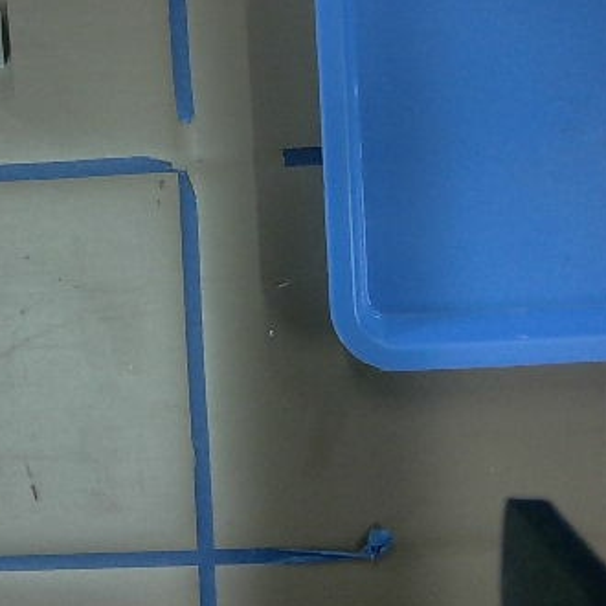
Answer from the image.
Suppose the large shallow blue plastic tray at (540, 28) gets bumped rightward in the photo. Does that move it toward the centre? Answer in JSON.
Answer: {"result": "no"}
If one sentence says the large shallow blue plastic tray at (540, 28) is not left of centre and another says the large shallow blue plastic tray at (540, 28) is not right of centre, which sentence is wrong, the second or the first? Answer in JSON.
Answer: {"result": "the second"}
